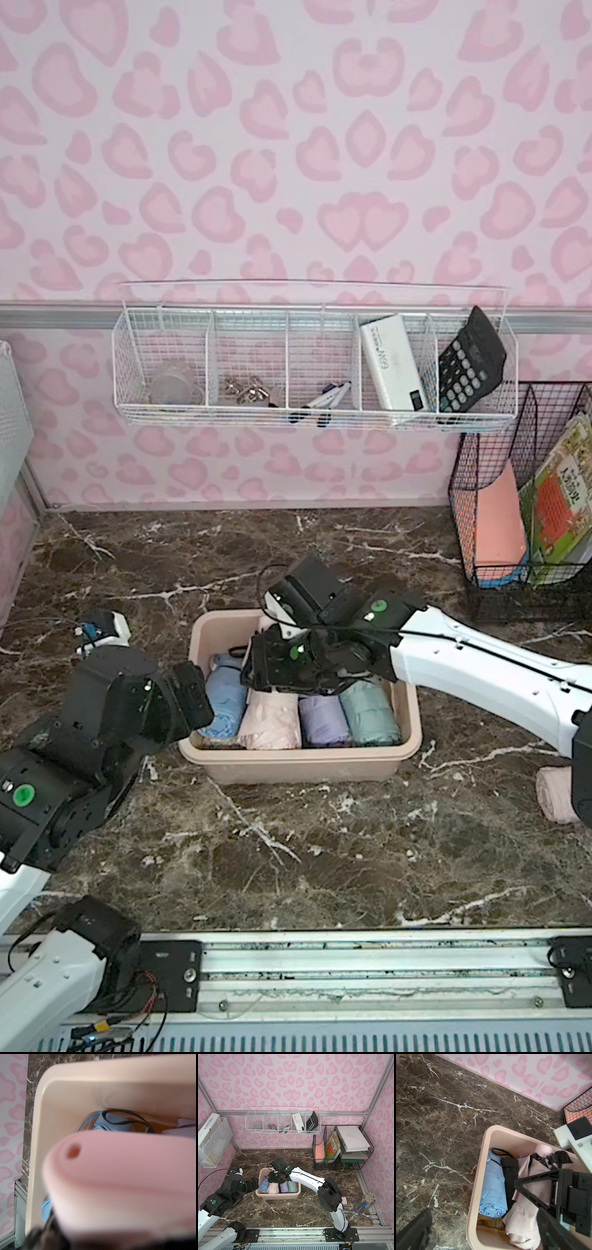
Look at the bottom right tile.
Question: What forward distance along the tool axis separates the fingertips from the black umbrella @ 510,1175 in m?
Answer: around 0.150 m

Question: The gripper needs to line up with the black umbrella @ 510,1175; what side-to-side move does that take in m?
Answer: right 0.065 m

